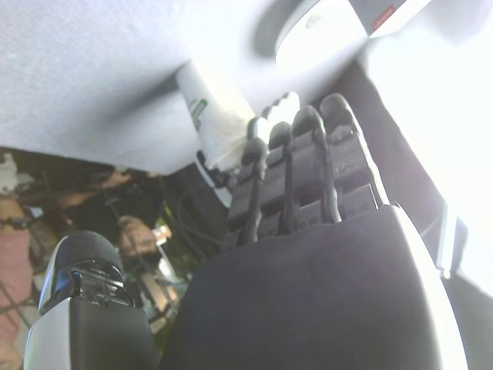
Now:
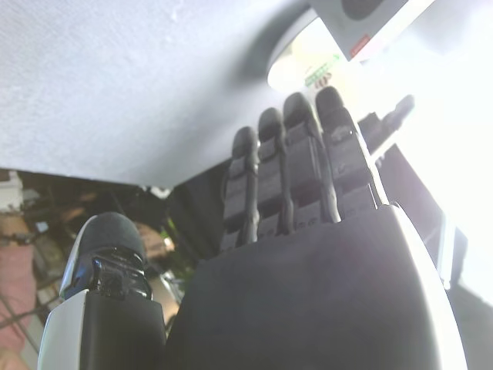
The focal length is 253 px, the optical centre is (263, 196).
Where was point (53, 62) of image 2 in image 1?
[52, 27]
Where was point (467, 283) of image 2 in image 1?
[467, 272]
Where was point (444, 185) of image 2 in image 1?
[448, 174]
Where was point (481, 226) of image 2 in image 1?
[483, 216]
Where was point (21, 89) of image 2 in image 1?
[17, 57]
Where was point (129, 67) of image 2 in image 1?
[133, 37]
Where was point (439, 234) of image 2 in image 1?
[441, 224]
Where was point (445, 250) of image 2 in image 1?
[446, 240]
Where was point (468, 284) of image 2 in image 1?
[467, 274]
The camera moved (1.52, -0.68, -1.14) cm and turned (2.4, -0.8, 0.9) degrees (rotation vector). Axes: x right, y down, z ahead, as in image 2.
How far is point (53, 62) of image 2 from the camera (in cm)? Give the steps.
Same point in image 1: (52, 27)
Lens distortion: too large to triangulate
Depth by eye ≈ 21.0 cm
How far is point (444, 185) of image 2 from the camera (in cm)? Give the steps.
Same point in image 1: (448, 174)
Lens distortion: small
Corrected for the turn = (448, 174) rotated by (-2.4, 0.8, -0.9) degrees = (453, 182)
Shift in x = 453 - 444 = 9 px, too small to triangulate
Depth by eye ≈ 65.1 cm
